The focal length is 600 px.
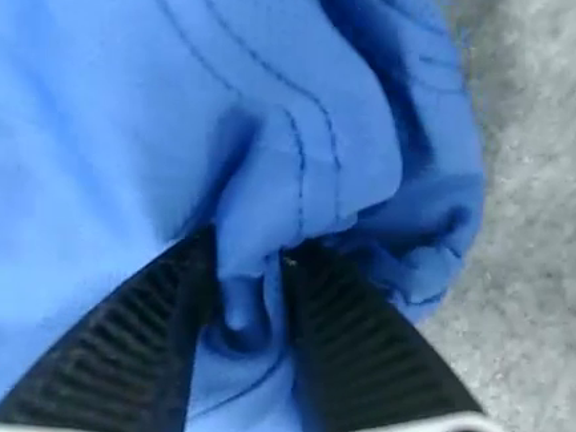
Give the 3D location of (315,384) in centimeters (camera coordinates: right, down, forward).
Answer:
(0.4, 2.5, 9.3)

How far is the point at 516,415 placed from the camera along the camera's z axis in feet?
0.493

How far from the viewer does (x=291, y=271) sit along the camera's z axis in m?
0.115

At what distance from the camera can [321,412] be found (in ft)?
0.288

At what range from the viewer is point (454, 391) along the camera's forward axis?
3.55 inches

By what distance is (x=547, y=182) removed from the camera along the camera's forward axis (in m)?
0.111

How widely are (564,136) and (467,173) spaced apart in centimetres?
2.0

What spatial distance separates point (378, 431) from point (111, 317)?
4.7 cm

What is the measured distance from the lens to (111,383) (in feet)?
0.300

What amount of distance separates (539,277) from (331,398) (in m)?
0.058

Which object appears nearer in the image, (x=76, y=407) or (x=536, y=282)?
(x=76, y=407)

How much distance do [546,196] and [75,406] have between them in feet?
0.286

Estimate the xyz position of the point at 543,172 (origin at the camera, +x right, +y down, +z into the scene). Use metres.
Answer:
(0.046, -0.008, 0.110)

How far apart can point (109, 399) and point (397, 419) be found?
0.041m

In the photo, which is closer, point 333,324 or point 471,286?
point 333,324

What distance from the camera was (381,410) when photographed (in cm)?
8.7

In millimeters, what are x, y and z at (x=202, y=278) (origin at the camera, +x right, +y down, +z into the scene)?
(-16, 12, 113)

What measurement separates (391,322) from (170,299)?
0.123 ft

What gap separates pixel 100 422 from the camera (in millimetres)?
86

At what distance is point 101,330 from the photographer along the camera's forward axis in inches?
3.93
